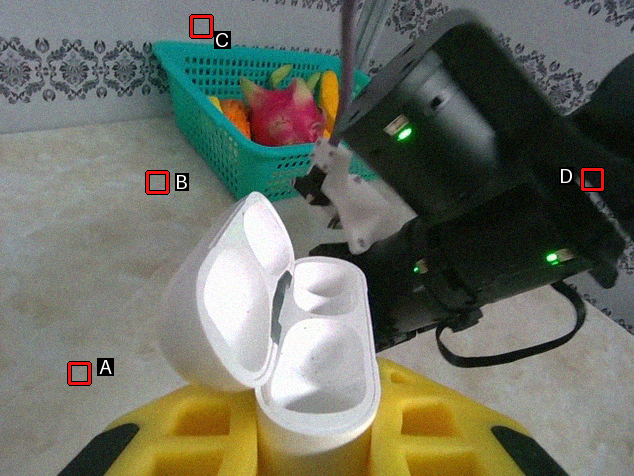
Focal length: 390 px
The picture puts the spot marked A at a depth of 282 mm.
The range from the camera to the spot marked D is 138 mm.
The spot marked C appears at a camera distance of 528 mm.
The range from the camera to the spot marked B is 462 mm.
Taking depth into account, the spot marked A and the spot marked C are 460 mm apart.
